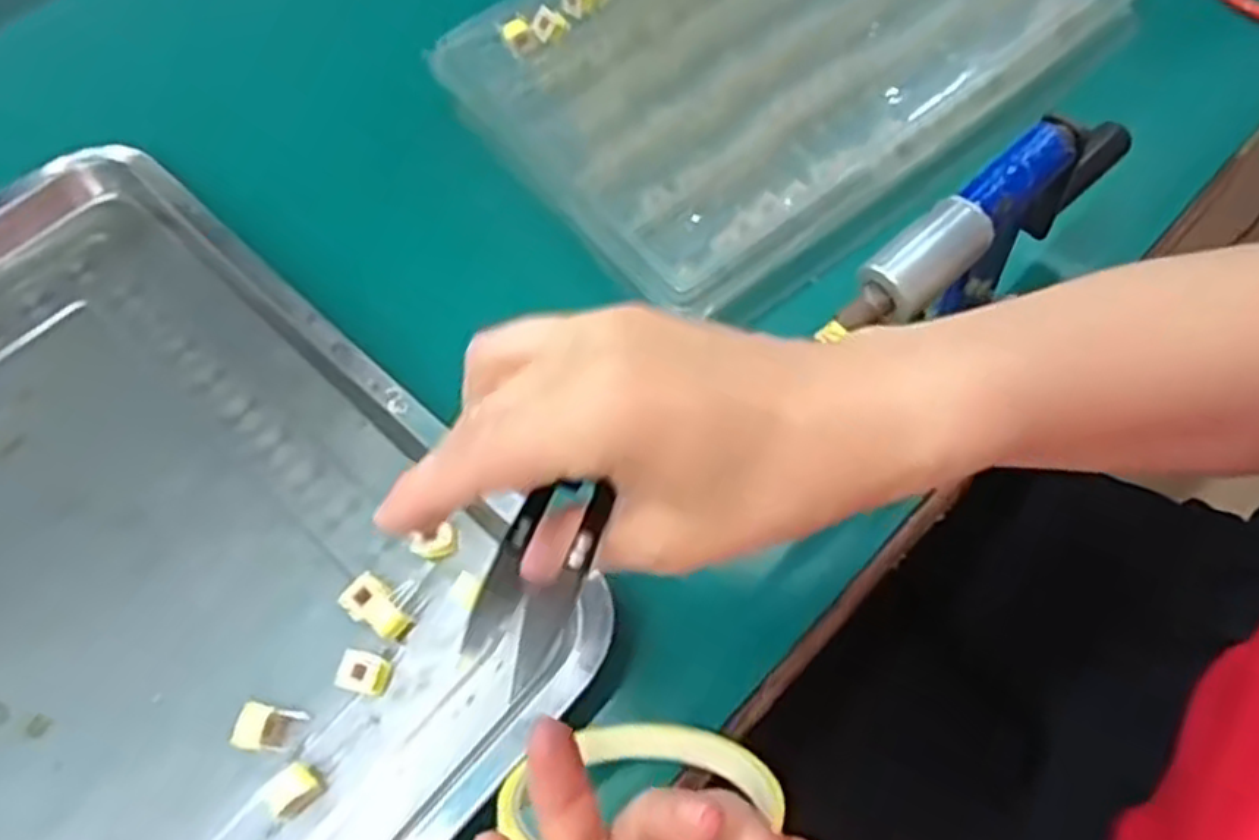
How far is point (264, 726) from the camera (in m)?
0.360
